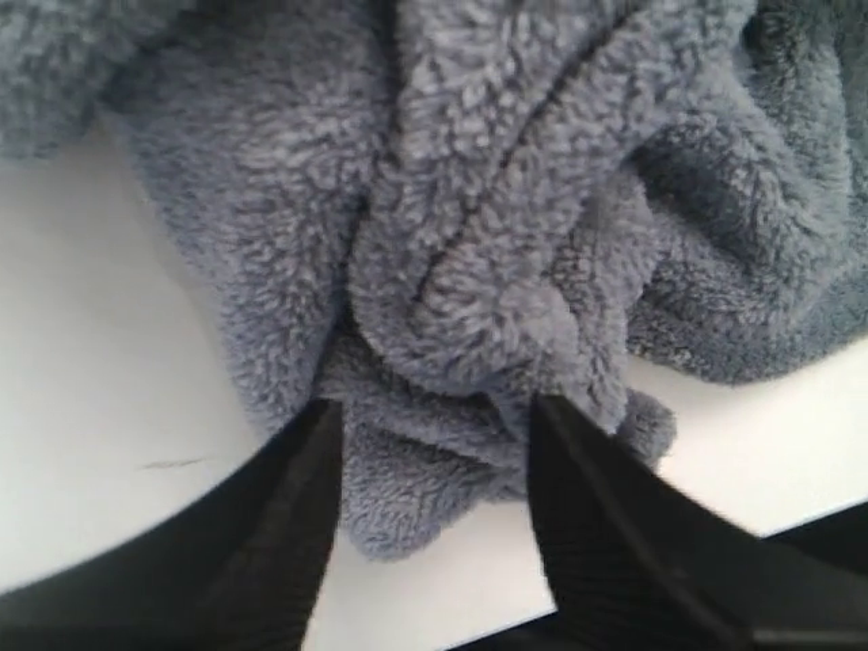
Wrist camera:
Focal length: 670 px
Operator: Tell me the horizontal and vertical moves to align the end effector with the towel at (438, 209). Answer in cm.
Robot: Left by 0.1 cm / up by 4.9 cm
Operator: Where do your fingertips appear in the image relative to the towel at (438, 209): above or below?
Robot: Below
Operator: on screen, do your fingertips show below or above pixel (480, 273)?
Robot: Below
